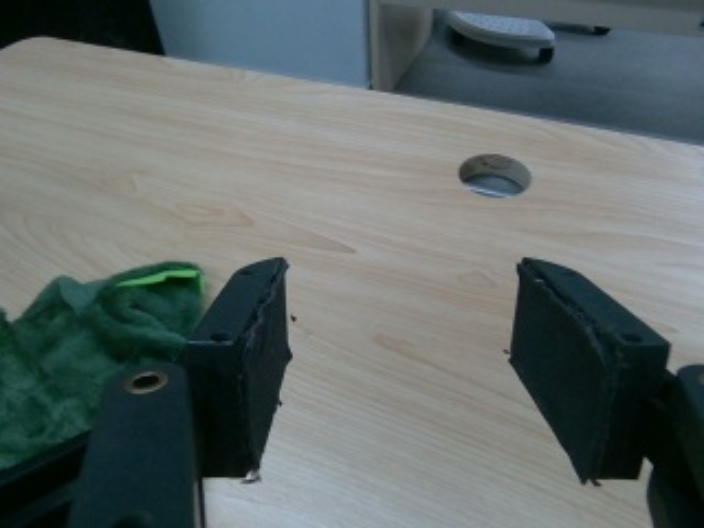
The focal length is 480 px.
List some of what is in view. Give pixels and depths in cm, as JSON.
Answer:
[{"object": "garment", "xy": [38, 357], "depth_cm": 24.3}]

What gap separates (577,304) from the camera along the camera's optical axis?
7.8cm

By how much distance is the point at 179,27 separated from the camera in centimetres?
145.8

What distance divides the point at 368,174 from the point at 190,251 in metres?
0.13

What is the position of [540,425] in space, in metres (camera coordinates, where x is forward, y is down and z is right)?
(0.209, 0.071, 0.083)

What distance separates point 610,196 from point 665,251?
53 millimetres

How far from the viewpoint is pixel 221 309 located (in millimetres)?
79

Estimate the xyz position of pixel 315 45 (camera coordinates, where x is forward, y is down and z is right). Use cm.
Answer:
(138.6, -63.6, -10.5)

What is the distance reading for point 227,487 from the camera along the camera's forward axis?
0.20 m

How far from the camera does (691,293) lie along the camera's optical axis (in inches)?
9.97

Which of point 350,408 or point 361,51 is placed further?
point 361,51

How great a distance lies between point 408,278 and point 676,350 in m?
0.14

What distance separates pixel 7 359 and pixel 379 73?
1371 millimetres

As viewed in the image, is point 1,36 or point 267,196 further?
point 1,36

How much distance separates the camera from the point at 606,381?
6.8 cm

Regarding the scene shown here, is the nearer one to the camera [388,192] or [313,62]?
[388,192]

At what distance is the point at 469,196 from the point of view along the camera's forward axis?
31.7 cm

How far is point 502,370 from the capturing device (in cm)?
22.9
